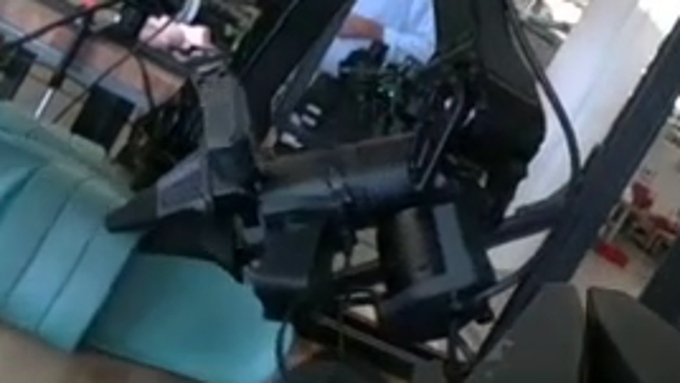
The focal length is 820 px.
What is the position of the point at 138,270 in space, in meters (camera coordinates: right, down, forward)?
(-0.127, 0.051, 0.580)

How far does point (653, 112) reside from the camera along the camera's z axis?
0.76 meters

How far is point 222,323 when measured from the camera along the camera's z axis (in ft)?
1.99

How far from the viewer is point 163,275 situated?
23.01 inches

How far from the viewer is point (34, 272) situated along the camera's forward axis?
21.83 inches

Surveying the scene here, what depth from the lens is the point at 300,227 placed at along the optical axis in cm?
51.0

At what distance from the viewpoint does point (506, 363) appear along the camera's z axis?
78 mm

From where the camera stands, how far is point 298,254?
516 mm

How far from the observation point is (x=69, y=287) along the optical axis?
556 millimetres

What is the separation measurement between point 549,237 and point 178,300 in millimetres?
386

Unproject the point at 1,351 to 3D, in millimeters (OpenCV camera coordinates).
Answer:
(-196, 95, 545)

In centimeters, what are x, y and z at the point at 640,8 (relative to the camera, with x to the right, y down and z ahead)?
(164.0, -100.9, 428.3)

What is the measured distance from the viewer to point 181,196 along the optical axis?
53.9 cm
